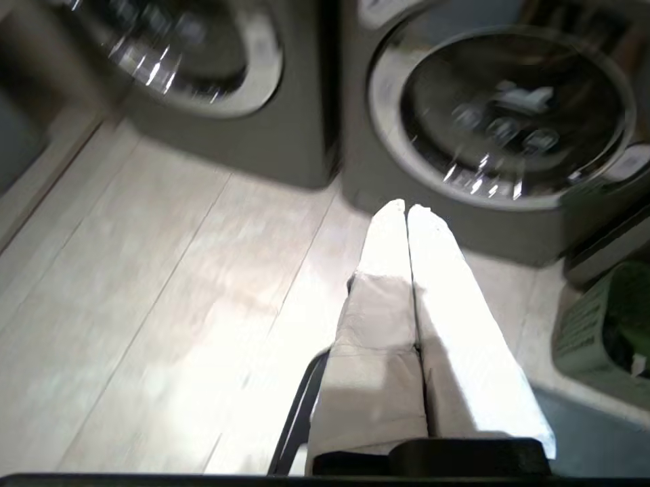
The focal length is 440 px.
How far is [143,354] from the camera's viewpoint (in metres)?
1.20

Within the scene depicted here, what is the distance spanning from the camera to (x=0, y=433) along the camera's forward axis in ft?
3.73

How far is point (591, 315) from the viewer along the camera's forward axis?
1.00m

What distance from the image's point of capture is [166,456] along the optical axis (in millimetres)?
1096

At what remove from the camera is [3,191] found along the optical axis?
135.3 centimetres

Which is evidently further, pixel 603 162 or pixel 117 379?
pixel 117 379

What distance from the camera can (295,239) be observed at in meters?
1.33

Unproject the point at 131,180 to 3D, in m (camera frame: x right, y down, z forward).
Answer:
(-0.586, -0.191, 1.416)

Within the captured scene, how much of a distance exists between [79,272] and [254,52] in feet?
2.66

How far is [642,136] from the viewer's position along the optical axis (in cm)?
70.7

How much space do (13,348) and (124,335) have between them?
0.28 meters

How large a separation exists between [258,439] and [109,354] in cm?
45.2

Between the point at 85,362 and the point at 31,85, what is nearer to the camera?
the point at 85,362

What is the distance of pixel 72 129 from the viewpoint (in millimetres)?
1450

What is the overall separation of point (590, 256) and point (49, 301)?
145.5 centimetres

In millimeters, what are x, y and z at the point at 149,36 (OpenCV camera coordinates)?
(-377, -450, 1003)

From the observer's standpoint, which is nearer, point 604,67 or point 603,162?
point 604,67
